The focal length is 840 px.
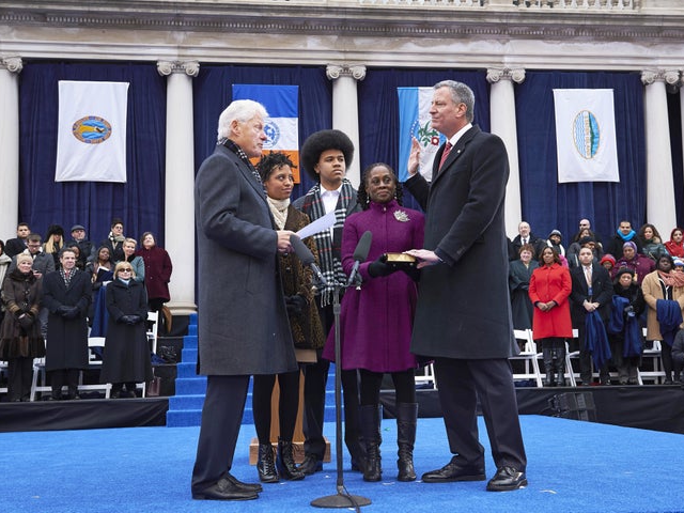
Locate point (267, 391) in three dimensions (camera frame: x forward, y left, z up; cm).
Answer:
(496, 44, -79)

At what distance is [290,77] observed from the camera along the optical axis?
60.0 feet

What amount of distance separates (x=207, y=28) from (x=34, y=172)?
469cm

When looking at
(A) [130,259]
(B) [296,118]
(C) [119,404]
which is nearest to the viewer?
(C) [119,404]

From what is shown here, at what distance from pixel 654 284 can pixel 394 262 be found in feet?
30.8

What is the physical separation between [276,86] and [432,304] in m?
14.0

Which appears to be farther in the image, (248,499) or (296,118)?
(296,118)

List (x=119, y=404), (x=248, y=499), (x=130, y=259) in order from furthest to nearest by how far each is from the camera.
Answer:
(x=130, y=259), (x=119, y=404), (x=248, y=499)

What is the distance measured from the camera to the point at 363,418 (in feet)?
16.4

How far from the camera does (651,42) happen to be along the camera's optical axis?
19050 mm

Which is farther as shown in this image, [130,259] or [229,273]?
[130,259]

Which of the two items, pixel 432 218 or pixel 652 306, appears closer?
pixel 432 218

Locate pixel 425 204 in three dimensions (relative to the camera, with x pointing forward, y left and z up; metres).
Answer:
(5.30, -0.53, 0.33)

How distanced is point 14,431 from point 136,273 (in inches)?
117

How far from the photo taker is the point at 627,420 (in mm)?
11608

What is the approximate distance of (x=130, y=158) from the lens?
17638mm

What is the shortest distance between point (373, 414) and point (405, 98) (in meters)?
14.0

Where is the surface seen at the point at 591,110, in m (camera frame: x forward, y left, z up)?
(18.68, -5.54, 3.24)

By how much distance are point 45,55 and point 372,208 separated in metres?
14.2

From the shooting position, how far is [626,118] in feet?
62.2

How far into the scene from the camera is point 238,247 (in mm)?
4406

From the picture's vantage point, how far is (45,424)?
1084cm

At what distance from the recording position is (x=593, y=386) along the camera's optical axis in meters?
11.9
